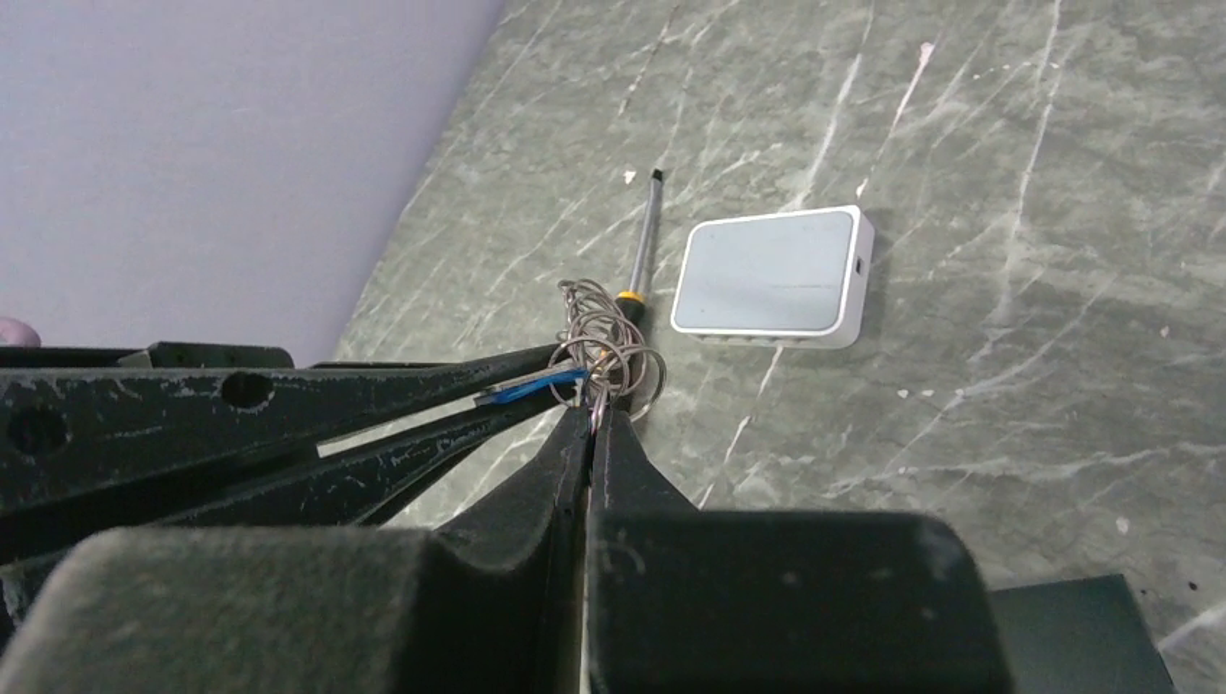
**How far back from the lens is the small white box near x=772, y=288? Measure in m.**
0.329 m

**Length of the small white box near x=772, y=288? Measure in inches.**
4.1 in

